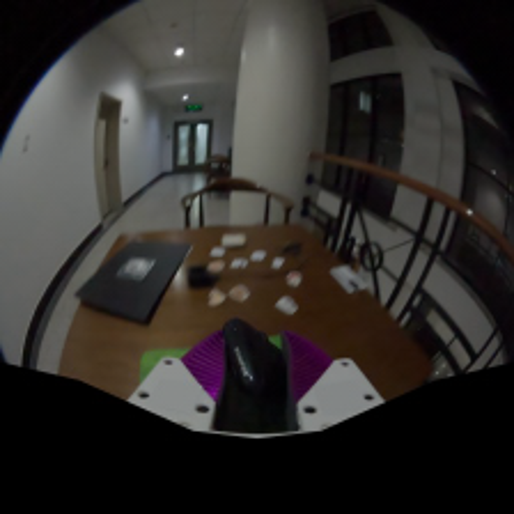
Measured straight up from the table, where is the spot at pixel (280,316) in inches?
It's 0.0 in up.
